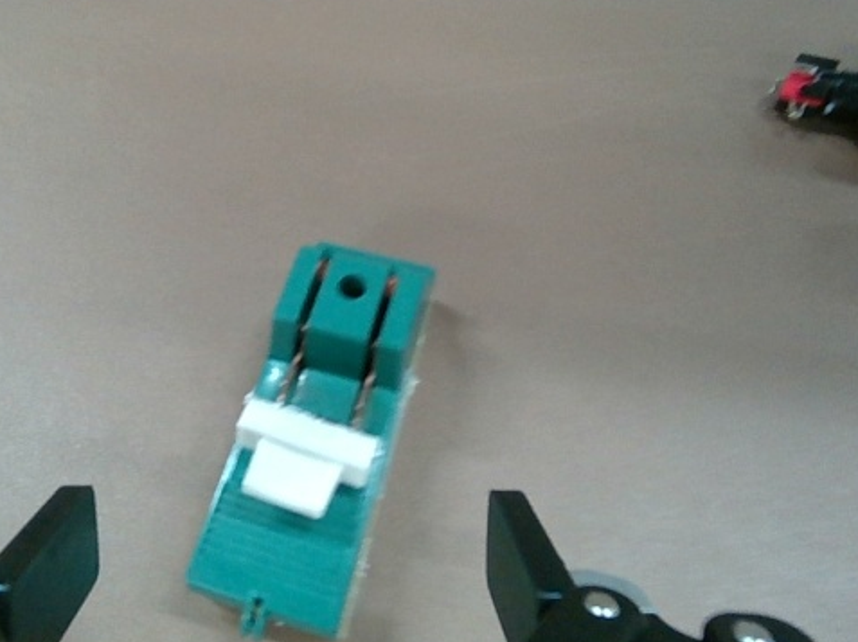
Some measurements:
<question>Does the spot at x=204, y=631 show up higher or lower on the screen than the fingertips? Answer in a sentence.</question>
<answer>The spot at x=204, y=631 is lower in the picture.</answer>
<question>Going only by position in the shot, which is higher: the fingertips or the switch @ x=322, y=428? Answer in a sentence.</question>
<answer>The switch @ x=322, y=428 is higher in the shot.</answer>
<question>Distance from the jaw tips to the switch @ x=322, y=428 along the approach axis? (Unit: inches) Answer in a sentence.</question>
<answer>That'd be 1.1 in.</answer>
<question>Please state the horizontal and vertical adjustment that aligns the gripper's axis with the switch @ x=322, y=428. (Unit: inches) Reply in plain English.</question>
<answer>0.3 in to the right and 0.6 in up to line up with the switch @ x=322, y=428.</answer>
